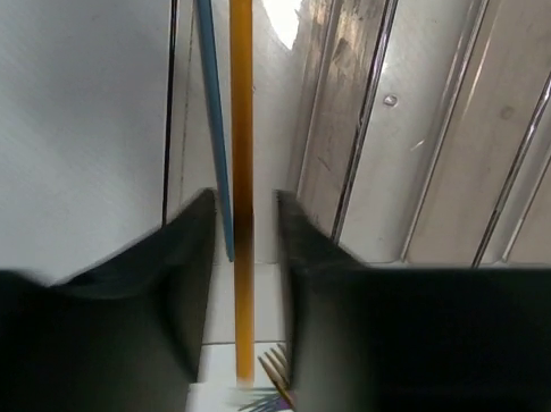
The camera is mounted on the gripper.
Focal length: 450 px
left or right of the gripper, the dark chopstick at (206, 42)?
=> left
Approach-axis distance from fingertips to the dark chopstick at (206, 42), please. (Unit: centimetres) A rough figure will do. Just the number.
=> 9
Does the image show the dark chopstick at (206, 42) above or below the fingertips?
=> above
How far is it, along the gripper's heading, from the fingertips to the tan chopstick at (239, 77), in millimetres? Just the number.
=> 17
